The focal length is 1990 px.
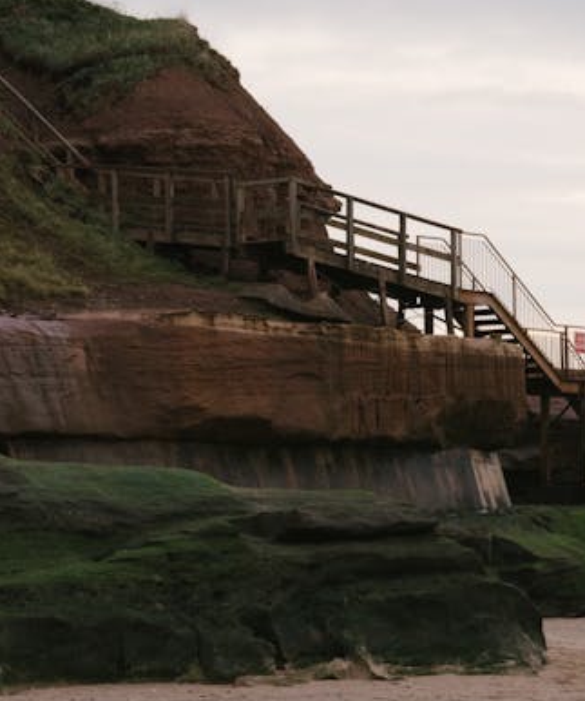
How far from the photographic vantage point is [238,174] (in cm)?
4560

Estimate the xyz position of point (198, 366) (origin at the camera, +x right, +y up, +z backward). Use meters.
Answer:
(-1.26, -0.21, -26.58)

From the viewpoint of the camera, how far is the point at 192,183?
4398 centimetres

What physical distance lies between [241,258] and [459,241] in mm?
4031

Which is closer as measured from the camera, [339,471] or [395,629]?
[395,629]

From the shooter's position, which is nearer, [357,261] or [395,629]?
[395,629]

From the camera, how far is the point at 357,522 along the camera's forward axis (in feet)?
61.2

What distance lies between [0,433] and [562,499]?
16.8m

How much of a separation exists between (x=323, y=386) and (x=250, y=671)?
12.0 metres

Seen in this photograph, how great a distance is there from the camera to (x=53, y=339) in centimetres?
2492

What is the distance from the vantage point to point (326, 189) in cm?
3627

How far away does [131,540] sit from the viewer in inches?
702

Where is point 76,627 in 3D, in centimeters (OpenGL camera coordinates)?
(-175, -224, -1635)

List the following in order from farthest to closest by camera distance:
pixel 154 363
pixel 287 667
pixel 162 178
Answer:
pixel 162 178, pixel 154 363, pixel 287 667

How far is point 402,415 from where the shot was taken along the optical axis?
101 ft

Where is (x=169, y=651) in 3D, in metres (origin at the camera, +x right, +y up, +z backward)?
(-1.02, -2.48, -16.68)

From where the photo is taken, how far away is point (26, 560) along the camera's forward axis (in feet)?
56.4

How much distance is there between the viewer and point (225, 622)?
17.2 m

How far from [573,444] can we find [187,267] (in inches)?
371

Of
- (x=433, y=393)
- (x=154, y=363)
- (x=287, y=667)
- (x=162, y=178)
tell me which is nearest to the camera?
(x=287, y=667)

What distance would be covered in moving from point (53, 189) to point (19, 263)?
5.87 m

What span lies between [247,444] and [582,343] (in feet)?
40.9

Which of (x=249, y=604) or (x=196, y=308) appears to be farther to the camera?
(x=196, y=308)
